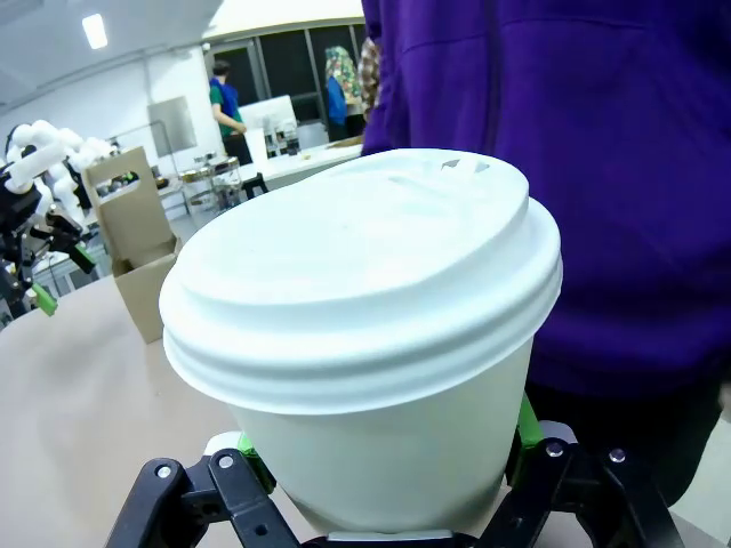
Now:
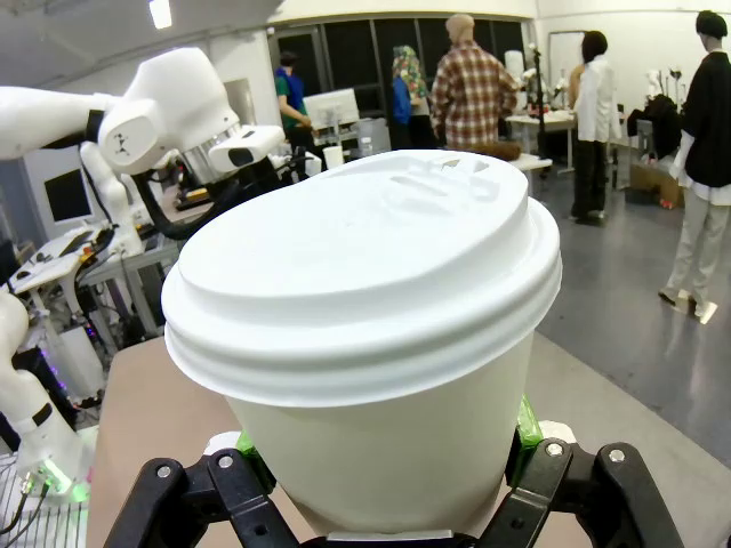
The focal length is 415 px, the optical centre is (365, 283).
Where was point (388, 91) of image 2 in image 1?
[325, 96]
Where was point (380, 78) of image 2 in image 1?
[318, 86]
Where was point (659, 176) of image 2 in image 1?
hidden
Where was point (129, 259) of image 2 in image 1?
[58, 265]
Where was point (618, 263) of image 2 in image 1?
hidden
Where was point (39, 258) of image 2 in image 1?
out of view
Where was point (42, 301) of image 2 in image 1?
out of view
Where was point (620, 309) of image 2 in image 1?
hidden
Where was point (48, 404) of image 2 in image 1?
out of view
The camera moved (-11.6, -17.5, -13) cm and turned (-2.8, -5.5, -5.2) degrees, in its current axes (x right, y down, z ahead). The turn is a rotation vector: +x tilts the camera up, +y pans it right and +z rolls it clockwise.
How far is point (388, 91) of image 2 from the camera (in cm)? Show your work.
Same point in image 1: (325, 96)
Lens distortion: too large to triangulate
Depth ≈ 610.5 cm
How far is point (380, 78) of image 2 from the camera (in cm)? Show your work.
Same point in image 1: (318, 86)
Lens distortion: too large to triangulate
Depth ≈ 599.4 cm
